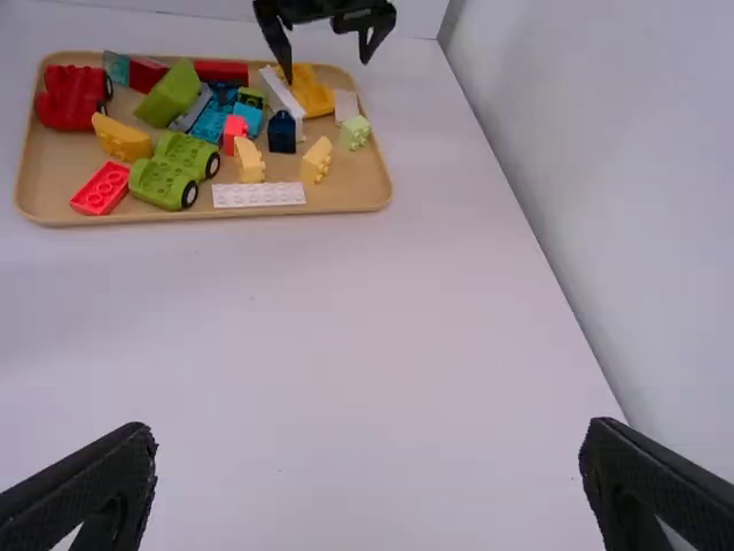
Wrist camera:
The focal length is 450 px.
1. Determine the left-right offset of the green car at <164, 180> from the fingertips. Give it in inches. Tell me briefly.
From here, 8.0 inches left.
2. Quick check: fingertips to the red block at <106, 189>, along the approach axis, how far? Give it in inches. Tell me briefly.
Still 14.1 inches.
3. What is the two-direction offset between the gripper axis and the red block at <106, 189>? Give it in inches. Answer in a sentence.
Move the gripper 10.1 inches left and 1.5 inches down.
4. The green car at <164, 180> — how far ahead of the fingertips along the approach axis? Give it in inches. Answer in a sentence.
That'd be 14.5 inches.
